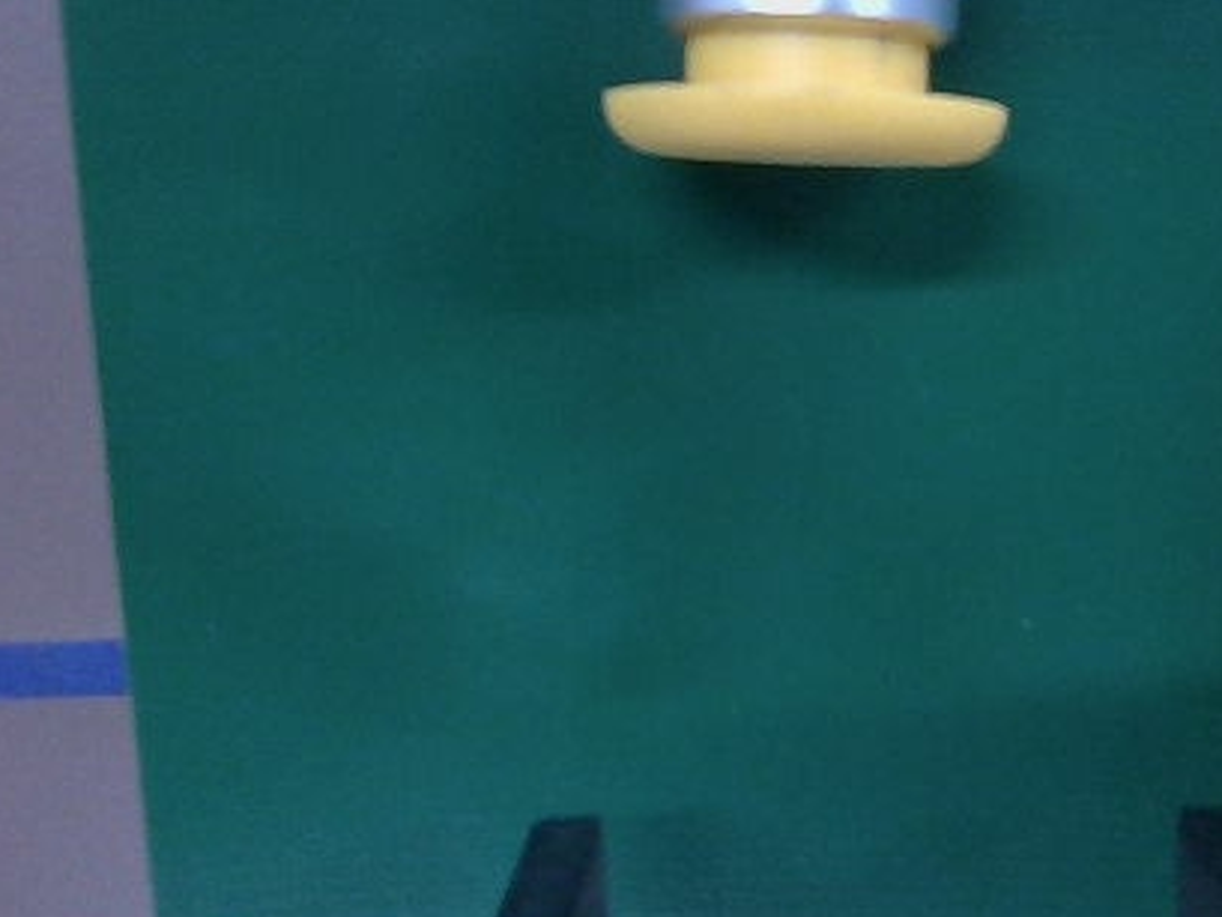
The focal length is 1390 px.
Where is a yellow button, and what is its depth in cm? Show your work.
Position in the image: (811, 117)
Edges: (805, 19), (805, 162)
Size in the image = 162 - 19 = 143 px
Actual size ≈ 1.3 cm
Depth = focal length × actual size / size in the image = 1390 × 1.3 / 143 = 12.6 cm
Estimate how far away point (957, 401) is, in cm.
15.7
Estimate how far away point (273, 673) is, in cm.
16.0
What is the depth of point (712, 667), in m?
0.16
